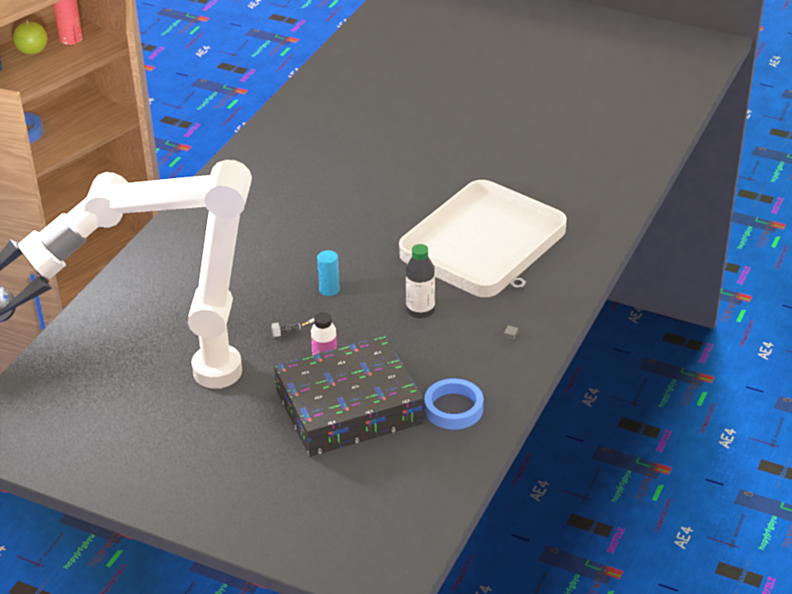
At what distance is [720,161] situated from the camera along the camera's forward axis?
3817mm

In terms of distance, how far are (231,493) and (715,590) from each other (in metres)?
1.38

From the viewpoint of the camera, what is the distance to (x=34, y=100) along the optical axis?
384.1cm

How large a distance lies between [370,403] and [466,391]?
0.611ft

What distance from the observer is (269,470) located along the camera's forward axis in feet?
8.41

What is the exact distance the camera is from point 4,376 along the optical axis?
275.0 cm

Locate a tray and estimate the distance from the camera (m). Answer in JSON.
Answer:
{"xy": [485, 237], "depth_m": 3.028}

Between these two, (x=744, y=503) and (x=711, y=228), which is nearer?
(x=744, y=503)

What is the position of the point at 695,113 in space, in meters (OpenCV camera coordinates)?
(0.634, -0.389, 3.351)

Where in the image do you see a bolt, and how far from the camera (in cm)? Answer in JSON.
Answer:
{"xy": [284, 329], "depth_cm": 280.8}

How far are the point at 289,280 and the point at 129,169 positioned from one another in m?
1.18

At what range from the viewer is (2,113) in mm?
3188

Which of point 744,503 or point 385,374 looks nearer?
point 385,374

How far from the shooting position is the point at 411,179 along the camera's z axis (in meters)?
3.18

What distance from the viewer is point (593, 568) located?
3.52 meters

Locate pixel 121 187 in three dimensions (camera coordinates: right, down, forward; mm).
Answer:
(-456, -182, 2625)

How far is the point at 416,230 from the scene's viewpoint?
3.02 meters

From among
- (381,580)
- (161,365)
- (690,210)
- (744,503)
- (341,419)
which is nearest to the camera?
(381,580)

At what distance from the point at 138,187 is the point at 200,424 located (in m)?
0.41
